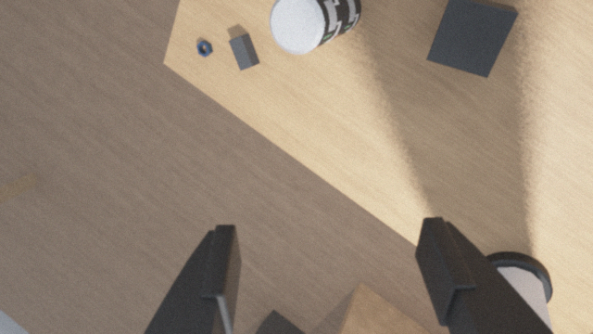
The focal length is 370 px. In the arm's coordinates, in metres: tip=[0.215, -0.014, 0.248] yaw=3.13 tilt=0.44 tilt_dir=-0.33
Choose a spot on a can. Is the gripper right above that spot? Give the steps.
Can: pixel (311, 22)
Spot straight below the gripper: (427, 59)
Offset right in the picture ~ -0.091 m
Offset up in the picture ~ 0.042 m
Picture right, in the arm's axes = (cos(yaw), sin(yaw)) = (cos(3.13), sin(3.13)) = (-1.000, 0.012)
Picture up, in the arm's axes = (-sin(yaw), cos(yaw)) = (-0.012, -1.000)
Move = offset right * picture right + offset up * picture up = -0.091 * (-1.000, 0.012) + 0.042 * (-0.012, -1.000) = (0.090, -0.043) m
New position = tip + move = (0.215, -0.014) + (0.090, -0.043) = (0.305, -0.057) m
Length of the move = sqrt(0.090**2 + (-0.043)**2) = 0.100 m
Lined up (within 0.02 m)? 0.100 >= 0.02, so no
